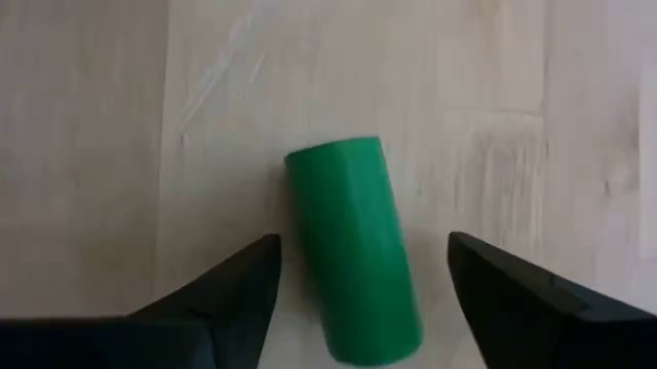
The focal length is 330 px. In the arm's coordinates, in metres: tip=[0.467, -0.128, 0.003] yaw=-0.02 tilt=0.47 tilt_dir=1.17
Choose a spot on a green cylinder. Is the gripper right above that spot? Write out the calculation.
Green cylinder: at (354, 245)
Where the gripper would land: (363, 243)
Error right in the image ≈ -0.007 m
Error up in the image ≈ 0.002 m
Image right, in the arm's axes = (cos(yaw), sin(yaw)) = (cos(-0.02), sin(-0.02)) = (1.000, -0.020)
Image up, in the arm's axes = (-sin(yaw), cos(yaw)) = (0.020, 1.000)
Move = error right × image right + error up × image up = -0.007 × (1.000, -0.020) + 0.002 × (0.020, 1.000) = (-0.007, 0.002) m
Goal = tip + move = (0.467, -0.128) + (-0.007, 0.002) = (0.460, -0.126) m
Distance to move = √((-0.007)² + 0.002²) = 0.007 m
Lined up (within 0.02 m)? 0.007 < 0.02, so yes
